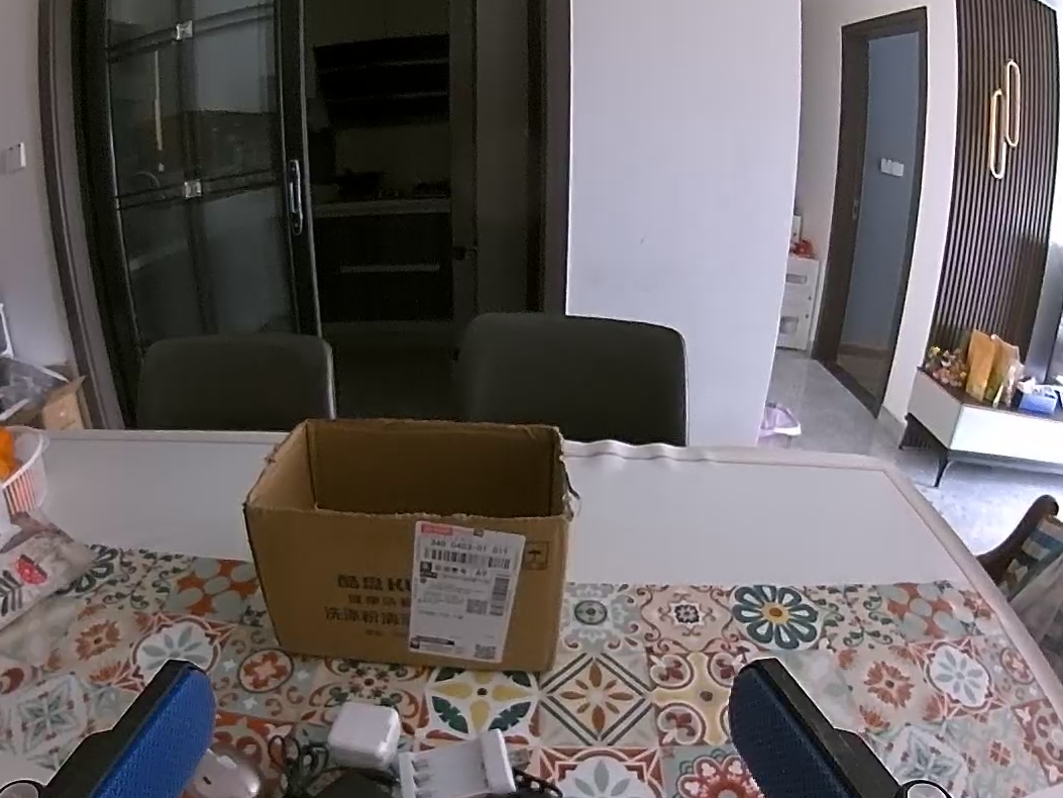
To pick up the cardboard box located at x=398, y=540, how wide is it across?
233 mm
